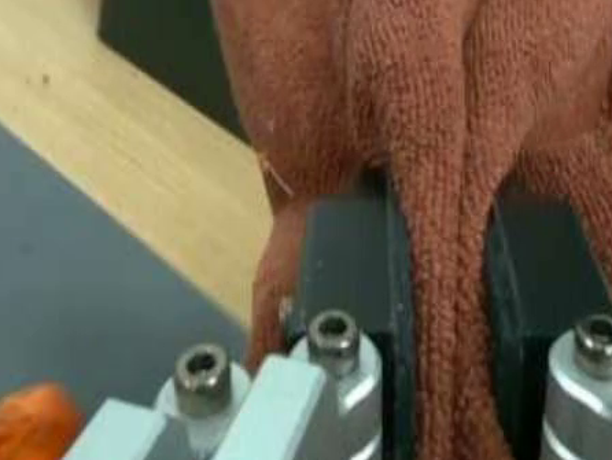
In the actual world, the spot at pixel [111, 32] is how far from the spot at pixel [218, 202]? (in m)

0.179 meters

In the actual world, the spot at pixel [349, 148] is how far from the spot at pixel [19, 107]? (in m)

0.385 meters

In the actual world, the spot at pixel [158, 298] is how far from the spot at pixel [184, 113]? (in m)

0.197 meters

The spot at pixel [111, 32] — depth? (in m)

0.574 meters

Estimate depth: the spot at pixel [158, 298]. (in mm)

382 millimeters

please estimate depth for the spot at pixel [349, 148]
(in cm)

13.5 centimeters

